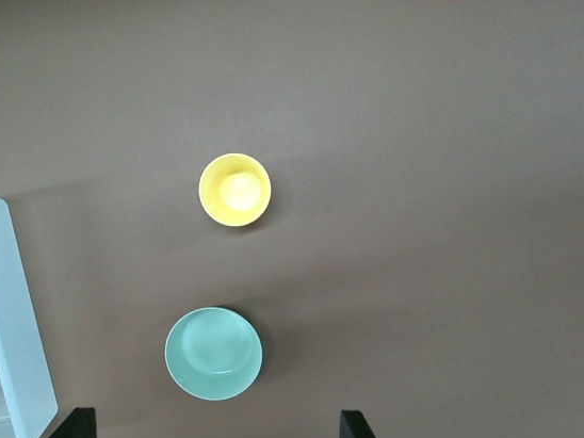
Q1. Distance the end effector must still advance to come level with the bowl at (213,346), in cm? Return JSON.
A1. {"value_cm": 37.7}

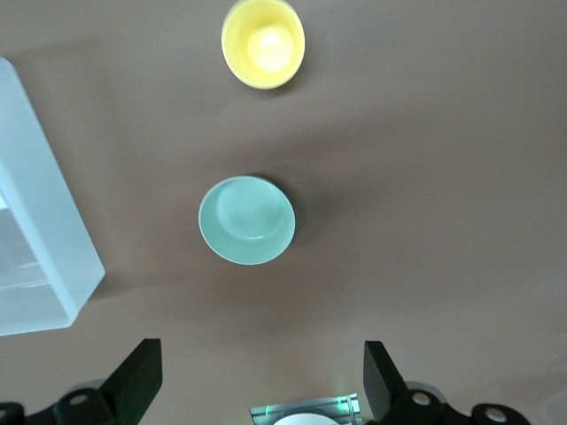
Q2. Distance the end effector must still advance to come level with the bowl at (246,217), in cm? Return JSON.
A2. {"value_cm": 30.6}

